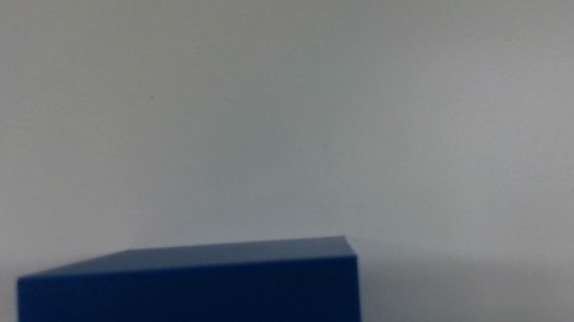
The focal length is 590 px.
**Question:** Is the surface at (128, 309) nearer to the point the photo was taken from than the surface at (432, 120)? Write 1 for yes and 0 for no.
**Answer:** 1

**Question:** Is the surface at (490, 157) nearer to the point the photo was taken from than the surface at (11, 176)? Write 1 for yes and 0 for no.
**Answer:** 1

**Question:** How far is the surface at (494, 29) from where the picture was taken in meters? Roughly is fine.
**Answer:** 0.13 meters

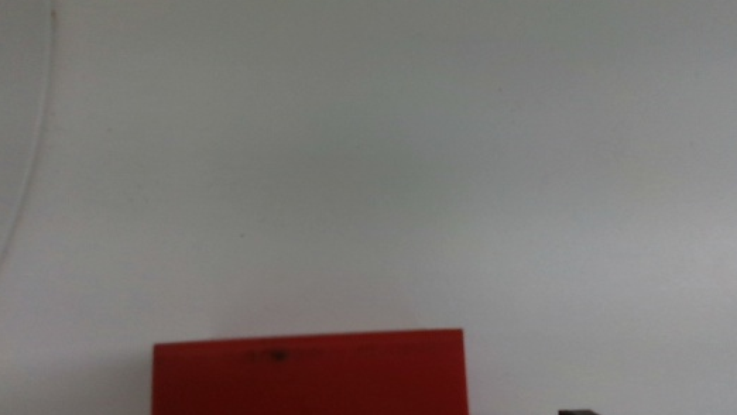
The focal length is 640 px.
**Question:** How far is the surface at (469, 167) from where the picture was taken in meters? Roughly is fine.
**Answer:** 0.15 meters

